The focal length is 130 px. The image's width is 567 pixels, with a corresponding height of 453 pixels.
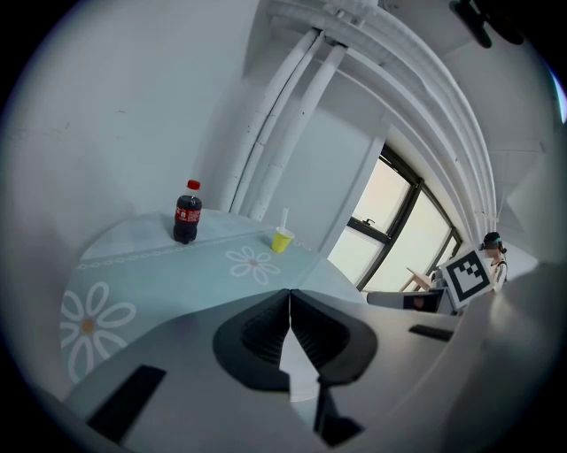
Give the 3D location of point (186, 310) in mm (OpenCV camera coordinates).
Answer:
(-159, 136, 167)

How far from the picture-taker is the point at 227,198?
65.6 cm

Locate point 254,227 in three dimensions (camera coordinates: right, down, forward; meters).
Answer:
(-0.135, 0.006, 0.590)

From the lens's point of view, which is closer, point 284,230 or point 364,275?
point 284,230

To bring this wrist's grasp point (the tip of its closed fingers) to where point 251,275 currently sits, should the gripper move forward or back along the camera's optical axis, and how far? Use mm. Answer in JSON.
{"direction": "forward", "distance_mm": 207}

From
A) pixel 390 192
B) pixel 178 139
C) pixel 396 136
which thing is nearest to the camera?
pixel 178 139

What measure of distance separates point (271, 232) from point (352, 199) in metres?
0.676

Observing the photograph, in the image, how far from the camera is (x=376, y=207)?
1.325 metres

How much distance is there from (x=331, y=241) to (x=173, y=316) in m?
1.039

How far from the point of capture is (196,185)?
0.268 m

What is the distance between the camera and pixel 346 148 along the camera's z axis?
80.0 centimetres

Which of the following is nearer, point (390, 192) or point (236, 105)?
point (236, 105)

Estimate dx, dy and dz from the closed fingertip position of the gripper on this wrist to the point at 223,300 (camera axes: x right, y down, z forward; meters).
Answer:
(-0.123, 0.086, 0.111)

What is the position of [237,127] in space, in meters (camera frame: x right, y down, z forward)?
(-0.280, -0.591, 0.668)

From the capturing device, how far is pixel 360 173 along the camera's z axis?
866 mm

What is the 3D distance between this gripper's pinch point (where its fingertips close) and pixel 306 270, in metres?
0.360

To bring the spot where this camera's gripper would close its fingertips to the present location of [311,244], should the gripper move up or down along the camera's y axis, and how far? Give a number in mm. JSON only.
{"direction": "down", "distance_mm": 90}

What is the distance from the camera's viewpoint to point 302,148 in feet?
2.542

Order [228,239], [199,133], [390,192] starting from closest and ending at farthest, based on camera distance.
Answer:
1. [228,239]
2. [199,133]
3. [390,192]

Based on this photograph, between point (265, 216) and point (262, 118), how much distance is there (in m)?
0.580

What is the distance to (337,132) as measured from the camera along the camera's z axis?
757 mm

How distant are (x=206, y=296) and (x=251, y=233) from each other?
0.336 m

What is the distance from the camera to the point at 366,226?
1.332 meters

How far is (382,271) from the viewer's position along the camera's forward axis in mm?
1594

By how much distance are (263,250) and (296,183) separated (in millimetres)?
563

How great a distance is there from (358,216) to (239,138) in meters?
1.321

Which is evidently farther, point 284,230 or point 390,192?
point 390,192
